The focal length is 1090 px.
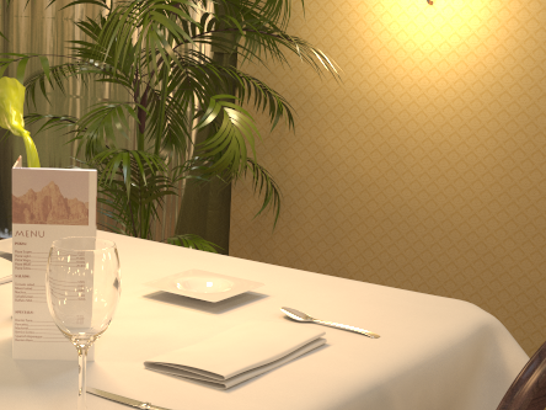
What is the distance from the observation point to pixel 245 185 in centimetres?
427

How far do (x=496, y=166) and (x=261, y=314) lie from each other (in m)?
2.43

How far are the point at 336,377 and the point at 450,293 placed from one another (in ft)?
9.07

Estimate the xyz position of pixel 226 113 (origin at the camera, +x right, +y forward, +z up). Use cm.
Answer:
(-17, 397, 33)

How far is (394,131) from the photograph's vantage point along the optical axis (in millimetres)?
4270

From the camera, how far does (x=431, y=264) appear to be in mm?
4255

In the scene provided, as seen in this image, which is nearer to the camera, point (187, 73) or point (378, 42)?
point (378, 42)

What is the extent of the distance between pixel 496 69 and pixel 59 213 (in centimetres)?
281

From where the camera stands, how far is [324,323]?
177cm

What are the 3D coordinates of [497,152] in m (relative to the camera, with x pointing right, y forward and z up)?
(0.82, 4.06, 0.19)

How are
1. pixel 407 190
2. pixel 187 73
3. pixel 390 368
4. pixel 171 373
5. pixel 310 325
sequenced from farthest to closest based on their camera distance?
pixel 187 73
pixel 407 190
pixel 310 325
pixel 390 368
pixel 171 373

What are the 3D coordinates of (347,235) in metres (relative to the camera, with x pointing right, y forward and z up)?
(0.30, 4.43, -0.13)

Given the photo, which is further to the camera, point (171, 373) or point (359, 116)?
point (359, 116)

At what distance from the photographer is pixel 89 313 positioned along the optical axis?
3.99 feet

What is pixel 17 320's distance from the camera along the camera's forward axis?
1.51 metres

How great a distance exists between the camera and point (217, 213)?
4805mm

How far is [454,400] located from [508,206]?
2.42 metres

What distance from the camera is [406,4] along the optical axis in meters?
4.18

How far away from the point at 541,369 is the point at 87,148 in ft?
9.54

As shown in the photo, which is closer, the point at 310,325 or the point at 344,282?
the point at 310,325

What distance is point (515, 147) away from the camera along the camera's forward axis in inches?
158

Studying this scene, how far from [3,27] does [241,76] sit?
6.23ft

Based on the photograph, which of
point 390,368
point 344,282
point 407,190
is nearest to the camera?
point 390,368
